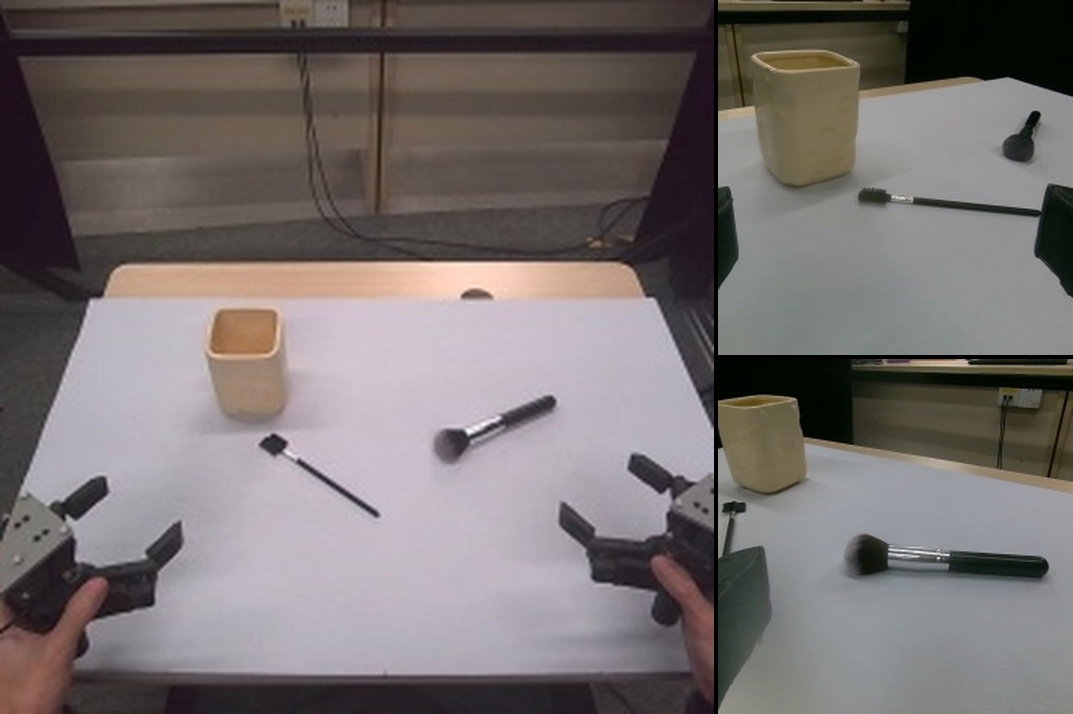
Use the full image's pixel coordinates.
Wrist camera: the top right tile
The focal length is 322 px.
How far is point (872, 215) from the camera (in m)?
0.275
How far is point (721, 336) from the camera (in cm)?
17.7
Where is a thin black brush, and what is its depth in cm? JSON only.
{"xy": [947, 202], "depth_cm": 29.0}
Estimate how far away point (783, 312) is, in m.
0.192
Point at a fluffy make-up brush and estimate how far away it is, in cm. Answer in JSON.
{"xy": [1020, 138], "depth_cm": 36.9}
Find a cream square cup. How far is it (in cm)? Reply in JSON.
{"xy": [807, 114], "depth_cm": 26.5}
